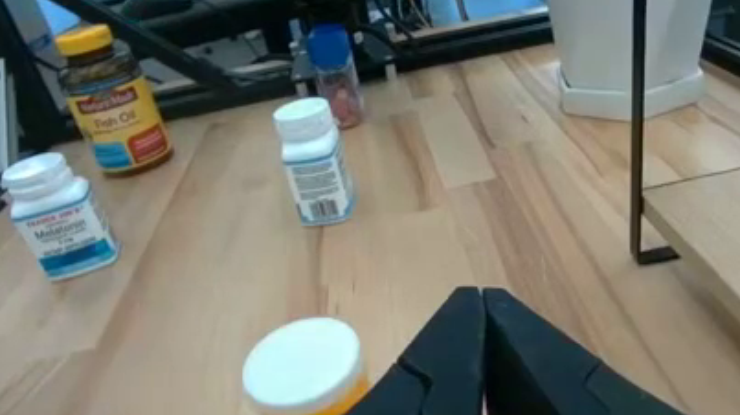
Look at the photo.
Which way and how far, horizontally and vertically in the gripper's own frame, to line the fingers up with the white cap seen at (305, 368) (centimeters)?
5.5 to the left, 7.5 down

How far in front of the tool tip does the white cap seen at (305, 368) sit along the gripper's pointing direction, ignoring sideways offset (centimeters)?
8.6

